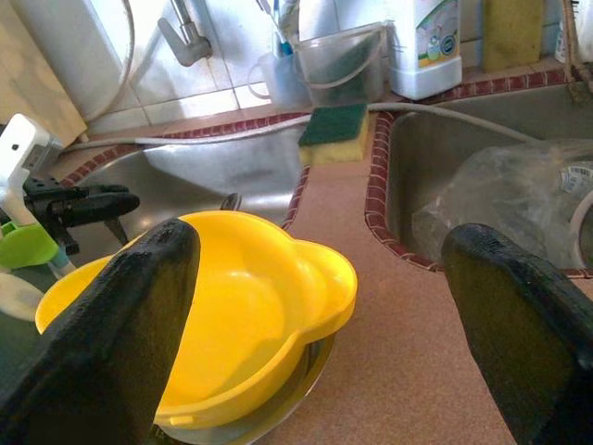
Operator: Estimate depth: point x=445, y=214. Use inches.
Robot: 16.3 inches
Operator: How far away does point x=540, y=92 sit from the point where this was shot? Use inches.
Robot: 17.8 inches
Operator: Of point x=477, y=242 and point x=398, y=19, is the latter farther from the camera?
Robot: Yes
Operator: What's the depth to point x=377, y=115? Use inches.
Robot: 18.5 inches
Operator: i need the depth for point x=441, y=195
Use inches.
Robot: 16.5 inches
Operator: Report the depth value at point x=420, y=58. Use inches.
Robot: 17.7 inches
Operator: Checking: how far is point x=477, y=242 from point x=540, y=92? Use inches.
Robot: 18.5 inches
